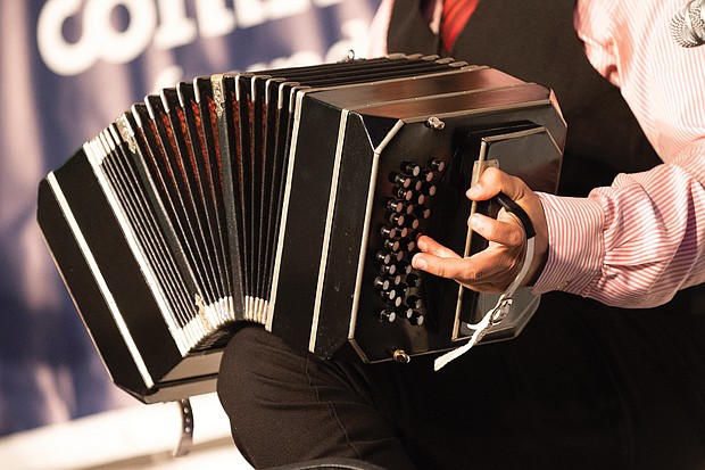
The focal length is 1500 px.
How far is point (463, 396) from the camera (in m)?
1.473
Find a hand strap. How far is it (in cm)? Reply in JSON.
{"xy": [506, 295], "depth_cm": 136.2}
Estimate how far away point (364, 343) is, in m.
1.363
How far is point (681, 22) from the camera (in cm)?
116.0
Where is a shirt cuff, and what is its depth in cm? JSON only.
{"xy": [571, 244], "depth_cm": 135.5}
